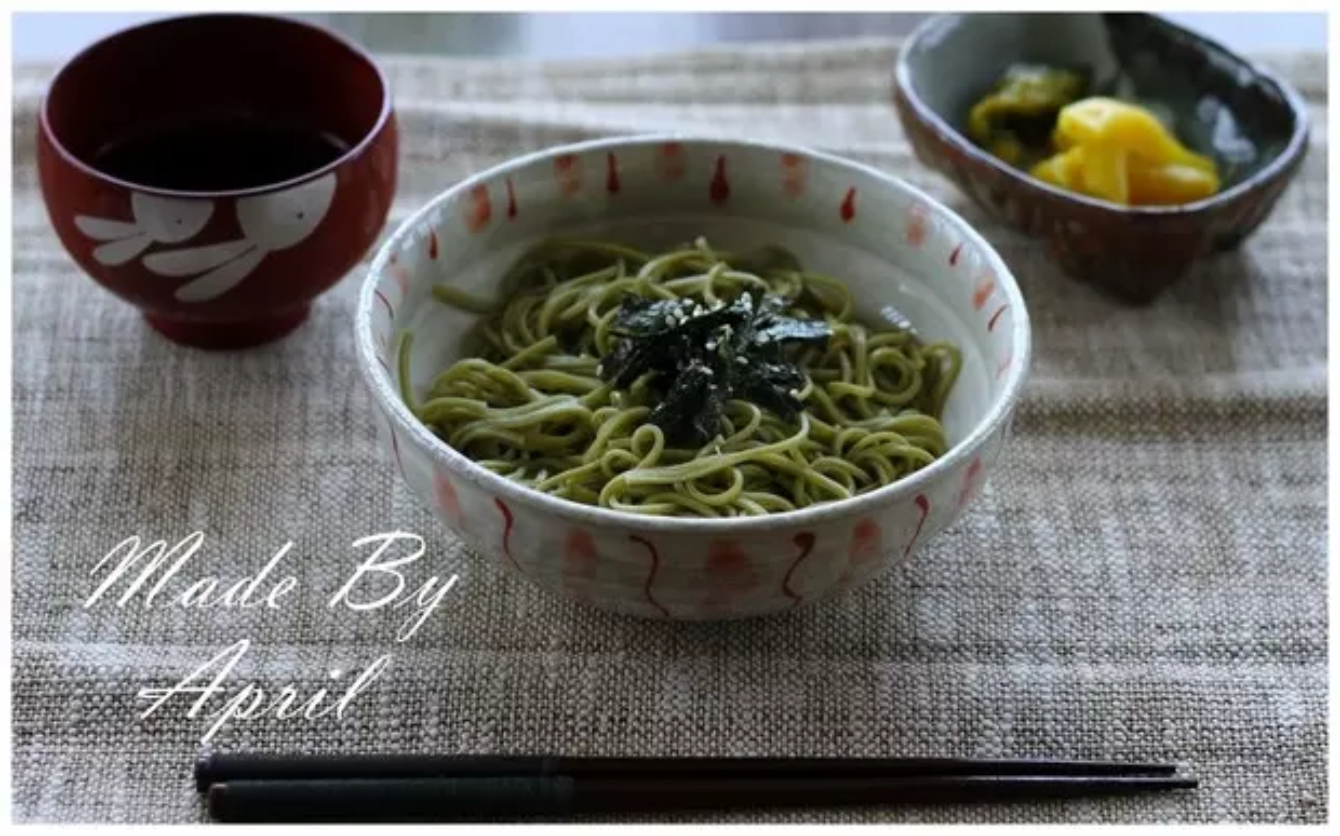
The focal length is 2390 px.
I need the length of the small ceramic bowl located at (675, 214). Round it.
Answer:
0.18 m
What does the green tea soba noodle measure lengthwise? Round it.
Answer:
0.14 m
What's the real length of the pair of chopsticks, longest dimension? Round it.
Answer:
0.24 m
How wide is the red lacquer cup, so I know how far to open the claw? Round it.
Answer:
0.10 m
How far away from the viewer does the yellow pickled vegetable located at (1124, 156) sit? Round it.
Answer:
0.72 m
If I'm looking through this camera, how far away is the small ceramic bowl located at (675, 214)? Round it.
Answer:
0.68 m
